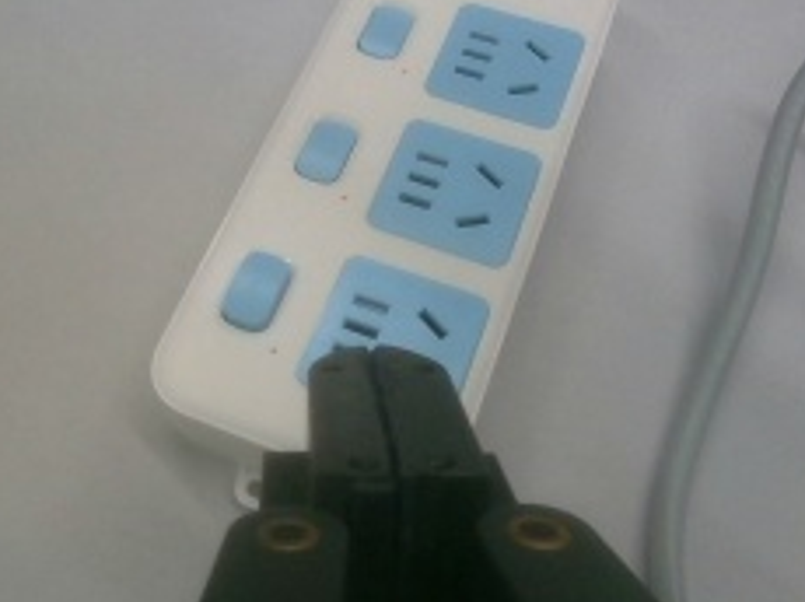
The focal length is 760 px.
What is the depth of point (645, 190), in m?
0.212
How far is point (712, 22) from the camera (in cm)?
23.5
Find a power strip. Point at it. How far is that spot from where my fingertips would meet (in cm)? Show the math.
Where the fingertips would meet: at (362, 415), depth ≈ 11.2 cm
Power strip: at (404, 183), depth ≈ 18.1 cm
Forward = object depth − fingertip depth = 18.1 − 11.2 = 6.9 cm
Right of the fingertips ≈ 1.5 cm
Down from the fingertips ≈ -5.0 cm
Distance = √(forward² + right² + down²) = √(6.9² + 1.5² + (-5.0)²) = 8.7 cm
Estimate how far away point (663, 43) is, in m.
0.232
